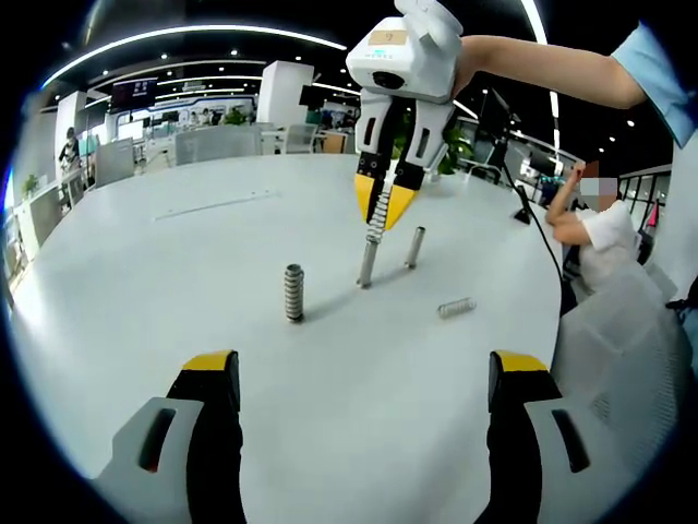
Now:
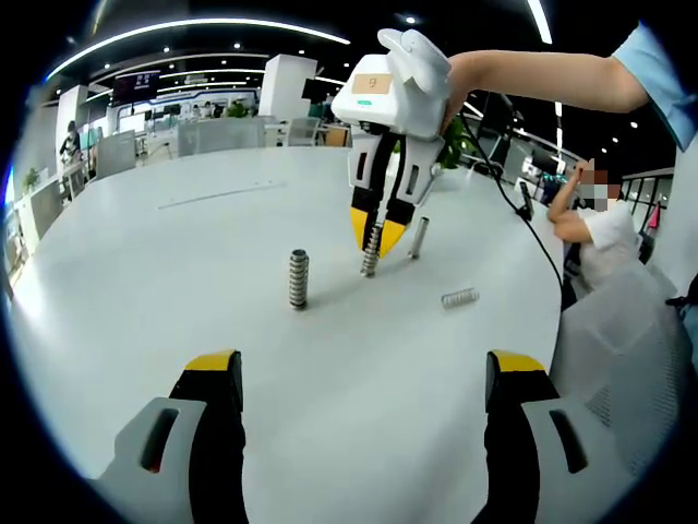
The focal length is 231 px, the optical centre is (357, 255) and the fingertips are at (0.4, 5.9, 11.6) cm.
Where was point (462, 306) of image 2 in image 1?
[460, 316]
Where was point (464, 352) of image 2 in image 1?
[462, 361]
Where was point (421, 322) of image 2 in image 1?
[418, 332]
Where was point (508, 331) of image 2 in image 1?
[506, 336]
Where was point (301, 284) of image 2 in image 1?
[297, 298]
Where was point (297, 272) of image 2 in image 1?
[292, 286]
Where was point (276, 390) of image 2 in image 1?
[275, 399]
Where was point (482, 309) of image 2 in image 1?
[480, 317]
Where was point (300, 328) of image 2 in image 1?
[297, 340]
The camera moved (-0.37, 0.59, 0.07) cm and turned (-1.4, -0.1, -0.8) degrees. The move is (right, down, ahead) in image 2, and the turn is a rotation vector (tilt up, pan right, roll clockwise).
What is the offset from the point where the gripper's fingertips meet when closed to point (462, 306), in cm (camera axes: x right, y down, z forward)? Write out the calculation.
Same point in image 1: (460, 316)
Lens distortion: small
With the camera's turn undone = (460, 316) rotated by (1.4, 0.1, 0.8) degrees = (459, 311)
Shift in y = 311 - 306 = 5 px, too small to triangulate
Depth ~ 23.5 cm
Right of the camera ~ 11.7 cm
Down from the camera ~ 5.7 cm
Offset = (right, down, depth) - fingertips = (11.7, 5.7, 23.5) - (0.4, 5.9, 11.6) = (11.3, -0.2, 11.9) cm
If I closed now, would that point be between the fingertips? no
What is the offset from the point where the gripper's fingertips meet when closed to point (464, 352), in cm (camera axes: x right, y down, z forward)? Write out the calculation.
Same point in image 1: (462, 361)
Lens distortion: too large to triangulate
Depth ~ 18.2 cm
Right of the camera ~ 9.7 cm
Down from the camera ~ 8.8 cm
Offset = (right, down, depth) - fingertips = (9.7, 8.8, 18.2) - (0.4, 5.9, 11.6) = (9.3, 2.9, 6.6) cm
If I closed now, would that point be between the fingertips? no
